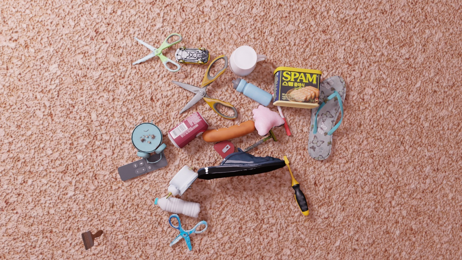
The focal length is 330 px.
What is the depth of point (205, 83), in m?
0.985
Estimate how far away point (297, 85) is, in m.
0.954
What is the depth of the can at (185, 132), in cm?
98.0
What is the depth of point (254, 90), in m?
0.984
